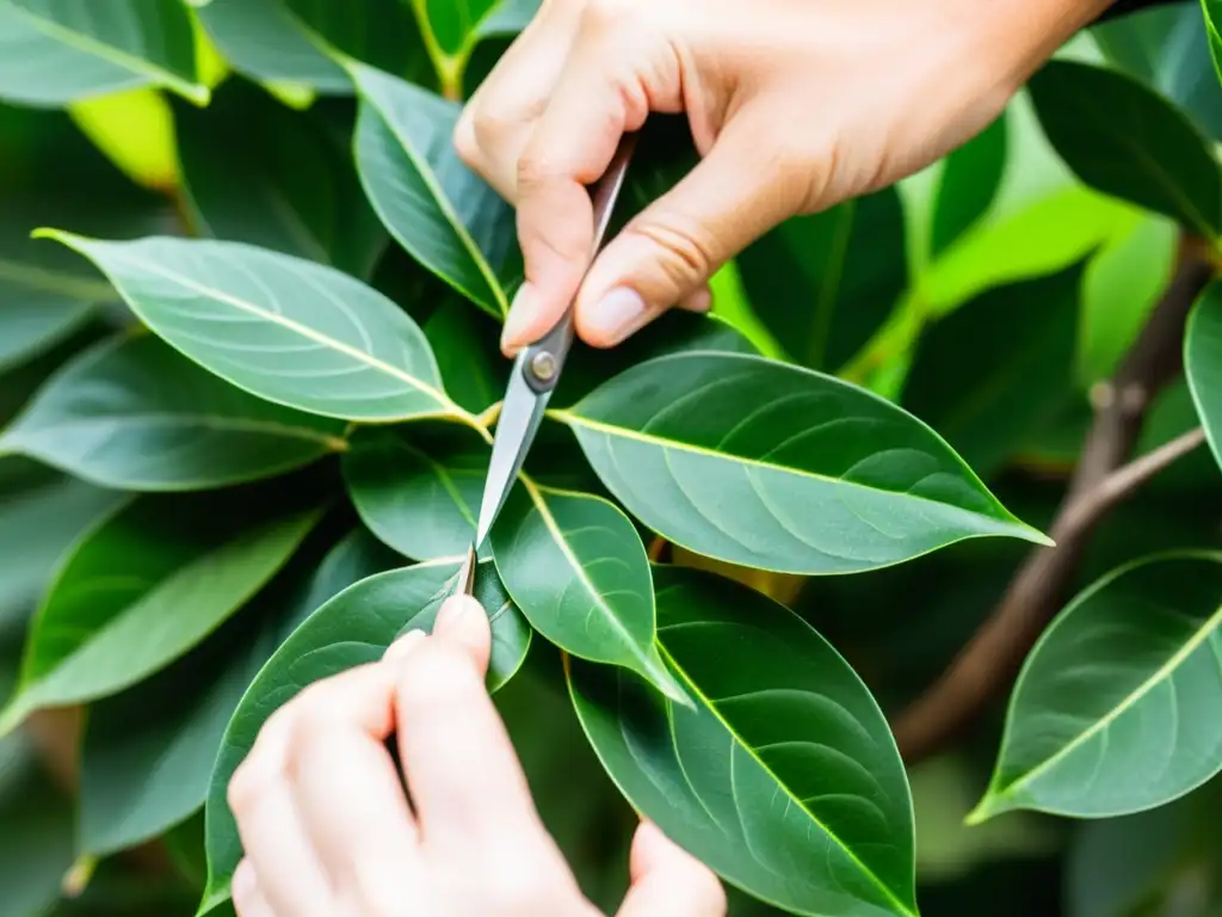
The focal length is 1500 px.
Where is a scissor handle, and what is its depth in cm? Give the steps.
Position in the image: (561, 334)
Edge pixels: (535, 391), (631, 134)
Size in pixels = √((631 - 535)² + (391 - 134)²) = 274 px
Real size ≈ 6.9 cm
Distance = focal length × real size / size in pixels = 1500 × 6.9 / 274 = 37.8 cm
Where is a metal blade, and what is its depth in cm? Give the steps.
Position in the image: (510, 444)
Edge pixels: (477, 547), (524, 351)
Size in pixels = √((524 - 477)² + (547 - 351)²) = 202 px
Real size ≈ 4.9 cm
Distance = focal length × real size / size in pixels = 1500 × 4.9 / 202 = 36.4 cm
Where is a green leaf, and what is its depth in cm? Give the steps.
Position in the image: (781, 466)
Edge pixels: (554, 414), (1045, 540)
Size in pixels = √((1045 - 554)² + (540 - 414)²) = 507 px
Real size ≈ 11.8 cm
Distance = focal length × real size / size in pixels = 1500 × 11.8 / 507 = 34.9 cm
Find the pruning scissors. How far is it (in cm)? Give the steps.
Position in the image: (538, 379)
Edge pixels: (457, 592), (629, 134)
Size in pixels = √((629 - 457)² + (592 - 134)²) = 489 px
Real size ≈ 12.1 cm
Distance = focal length × real size / size in pixels = 1500 × 12.1 / 489 = 37.1 cm
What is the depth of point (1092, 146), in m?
0.42
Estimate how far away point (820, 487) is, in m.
0.35
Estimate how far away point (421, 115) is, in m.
0.41
